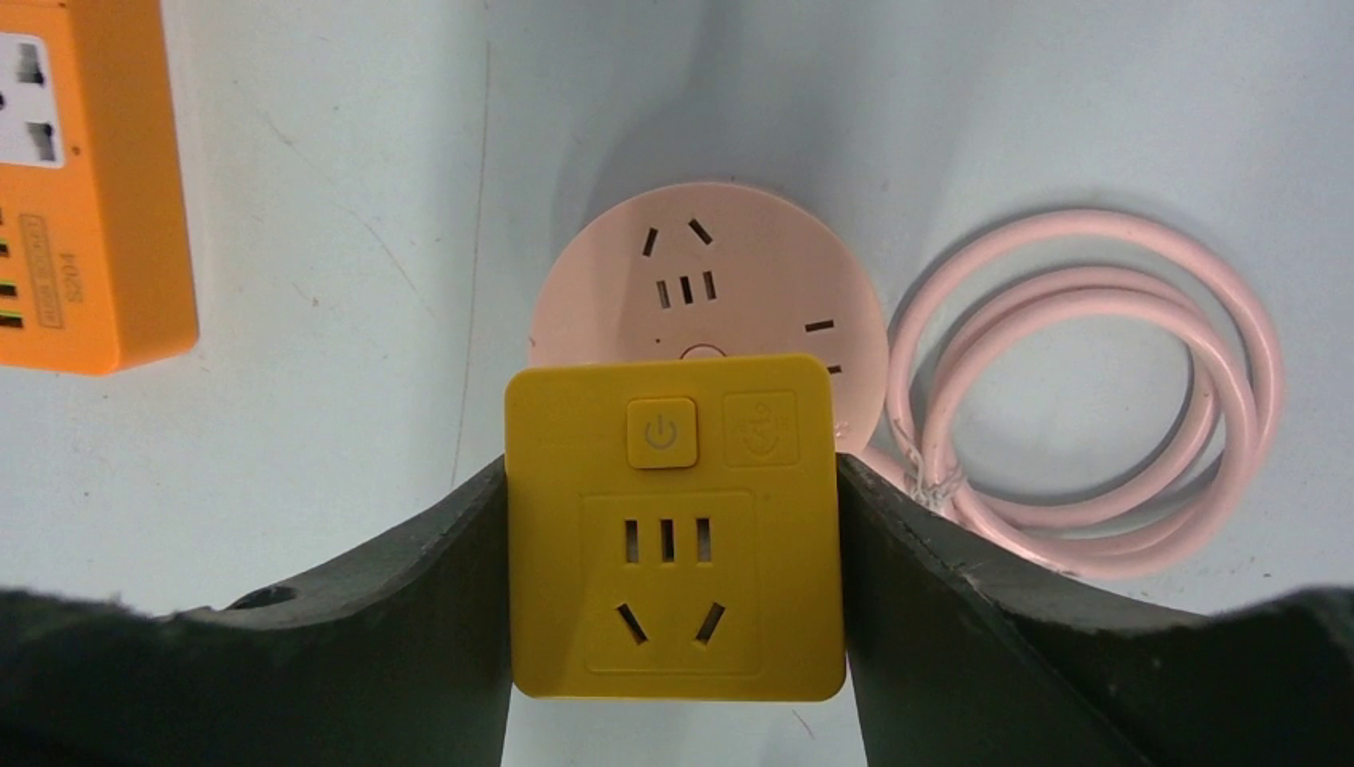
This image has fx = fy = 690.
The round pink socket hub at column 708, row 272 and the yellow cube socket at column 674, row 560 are 9 centimeters apart.
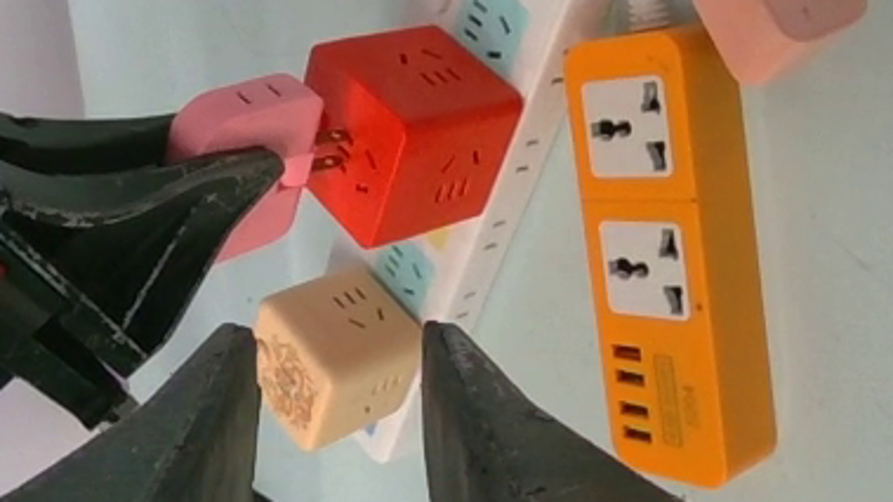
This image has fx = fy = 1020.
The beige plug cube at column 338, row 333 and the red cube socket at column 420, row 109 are 13 centimeters apart.
